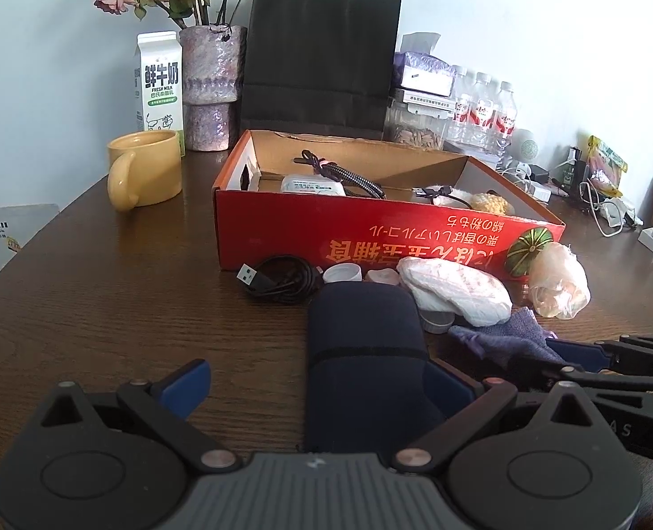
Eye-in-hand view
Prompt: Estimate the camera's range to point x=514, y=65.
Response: Somewhere near 573 mm.

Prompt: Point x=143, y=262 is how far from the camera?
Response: Point x=143, y=262 sits about 262 mm away.

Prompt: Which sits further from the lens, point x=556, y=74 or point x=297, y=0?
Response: Point x=556, y=74 is further.

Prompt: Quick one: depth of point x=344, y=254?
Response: Around 263 mm.

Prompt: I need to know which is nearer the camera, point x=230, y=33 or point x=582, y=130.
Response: Point x=230, y=33 is closer to the camera.

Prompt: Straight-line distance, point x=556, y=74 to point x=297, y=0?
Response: Roughly 631 mm in a straight line.

